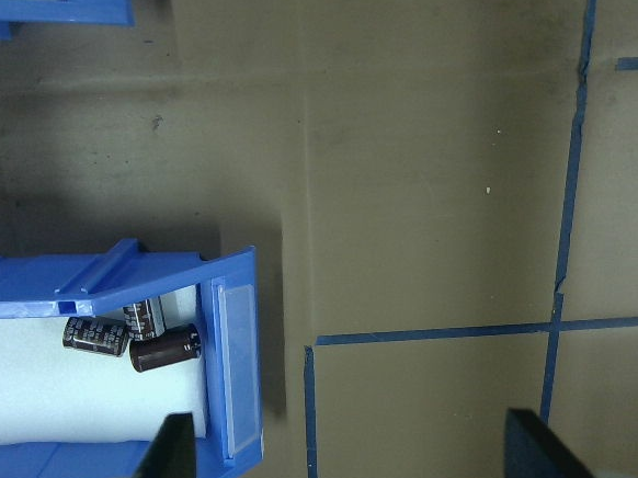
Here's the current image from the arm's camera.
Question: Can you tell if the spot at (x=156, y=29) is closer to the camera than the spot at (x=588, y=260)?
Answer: Yes

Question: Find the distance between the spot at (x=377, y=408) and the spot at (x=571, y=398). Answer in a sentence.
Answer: My estimate is 0.199 m.

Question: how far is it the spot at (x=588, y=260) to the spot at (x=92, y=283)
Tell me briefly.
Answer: Approximately 0.426 m.

